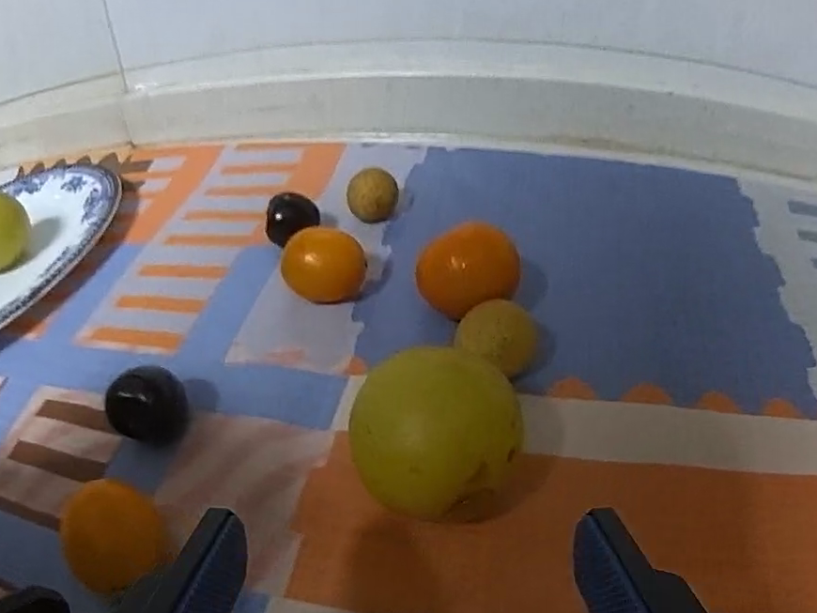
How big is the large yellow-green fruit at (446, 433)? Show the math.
Physical span ≈ 4.6 cm
Endpoints: (349, 433), (522, 433)
Span in the image = 522 - 349 = 173 px
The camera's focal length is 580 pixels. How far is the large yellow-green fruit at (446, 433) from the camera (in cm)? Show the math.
Depth = focal length * physical span / span in the image = 580 * 4.6 / 173 = 15.4 cm
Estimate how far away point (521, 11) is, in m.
0.301
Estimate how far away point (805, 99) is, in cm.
28.2
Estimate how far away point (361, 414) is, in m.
0.156
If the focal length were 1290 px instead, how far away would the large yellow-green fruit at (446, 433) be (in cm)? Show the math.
Depth = focal length * physical span / span in the image = 1290 * 4.6 / 173 = 34.3 cm
